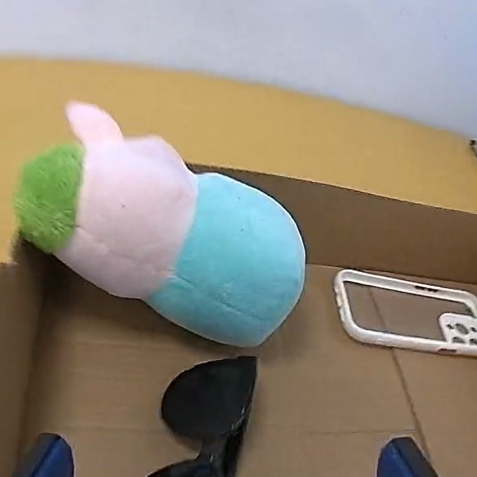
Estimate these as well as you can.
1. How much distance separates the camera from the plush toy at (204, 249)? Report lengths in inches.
It's about 10.7 in away.
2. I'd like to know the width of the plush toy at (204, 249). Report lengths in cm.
My estimate is 8.0 cm.
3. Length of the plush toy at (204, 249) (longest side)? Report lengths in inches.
I'd put the plush toy at (204, 249) at 6.8 in.
